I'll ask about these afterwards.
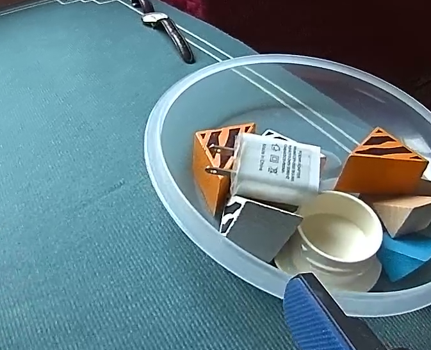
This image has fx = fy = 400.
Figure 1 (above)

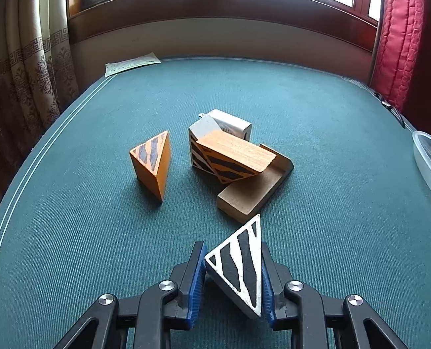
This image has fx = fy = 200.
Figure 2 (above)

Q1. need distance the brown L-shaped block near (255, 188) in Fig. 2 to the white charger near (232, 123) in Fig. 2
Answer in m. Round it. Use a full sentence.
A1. A string stretched from the brown L-shaped block near (255, 188) in Fig. 2 to the white charger near (232, 123) in Fig. 2 would measure 0.07 m.

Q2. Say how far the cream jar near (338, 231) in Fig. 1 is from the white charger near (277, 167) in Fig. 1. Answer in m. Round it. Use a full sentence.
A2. The distance separating the cream jar near (338, 231) in Fig. 1 and the white charger near (277, 167) in Fig. 1 is roughly 0.06 m.

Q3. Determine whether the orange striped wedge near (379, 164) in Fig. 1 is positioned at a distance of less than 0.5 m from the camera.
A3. yes

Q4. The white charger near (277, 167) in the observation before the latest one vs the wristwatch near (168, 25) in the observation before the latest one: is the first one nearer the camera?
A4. yes

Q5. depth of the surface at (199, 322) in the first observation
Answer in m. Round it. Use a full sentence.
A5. The z-distance from the camera to the surface at (199, 322) in the first observation is 0.18 m.

